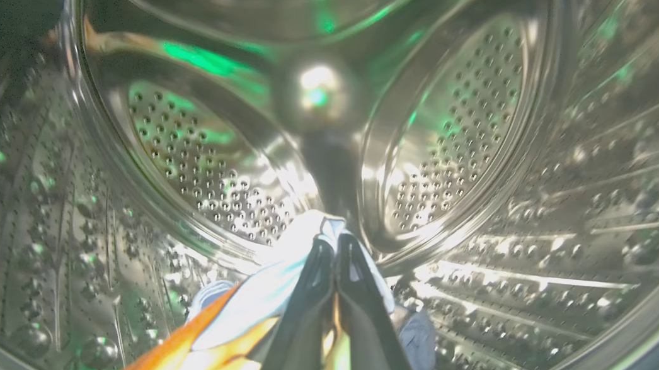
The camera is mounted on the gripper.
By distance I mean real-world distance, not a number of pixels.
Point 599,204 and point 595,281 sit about 0.065 m from each other.
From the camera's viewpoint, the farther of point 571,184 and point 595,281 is point 571,184.
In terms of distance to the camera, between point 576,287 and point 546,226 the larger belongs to point 546,226.
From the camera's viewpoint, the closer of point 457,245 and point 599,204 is point 599,204.
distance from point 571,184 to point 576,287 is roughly 0.097 m
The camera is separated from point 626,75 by 0.240 m.
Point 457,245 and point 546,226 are 0.111 m apart.
